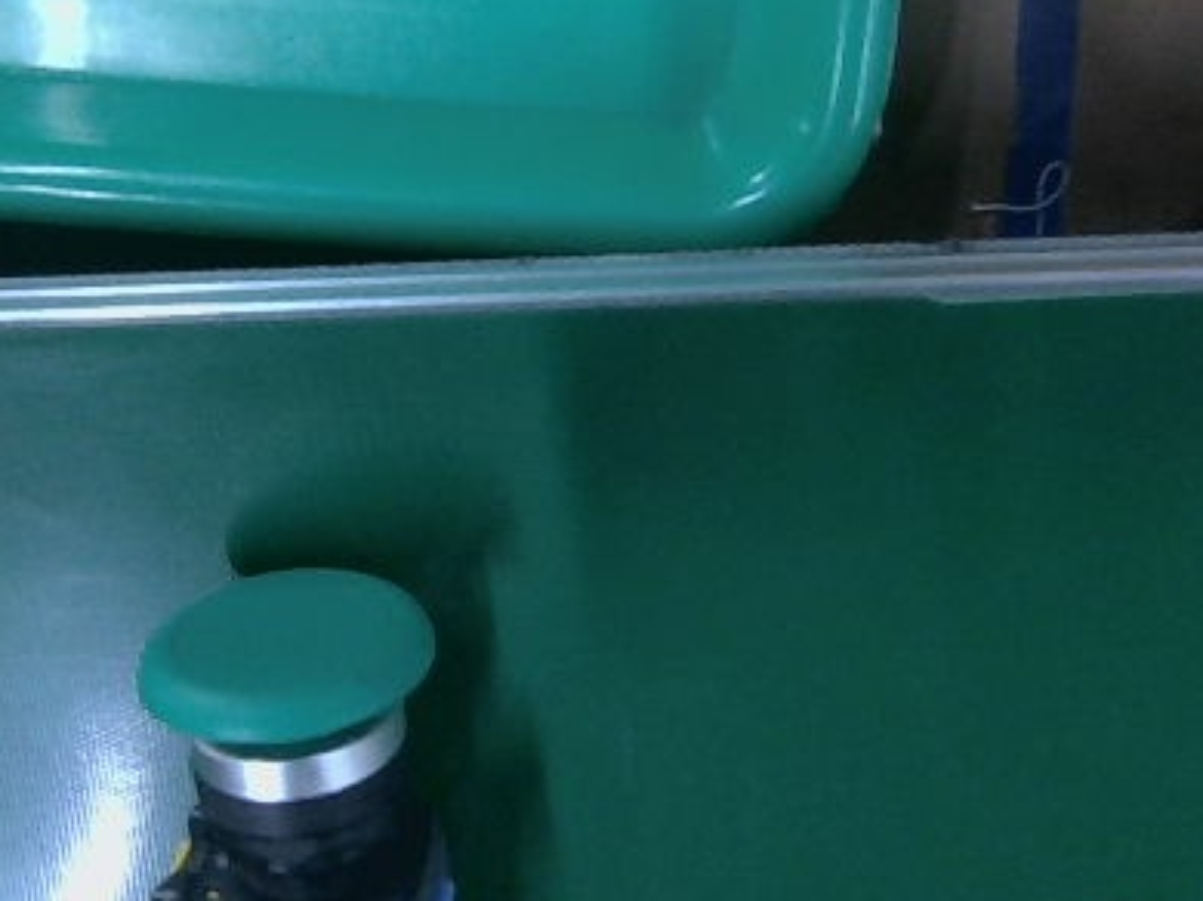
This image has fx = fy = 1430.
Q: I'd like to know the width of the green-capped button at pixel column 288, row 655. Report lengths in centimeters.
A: 3.7 centimeters
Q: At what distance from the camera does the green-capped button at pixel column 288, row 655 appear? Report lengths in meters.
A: 0.184 meters
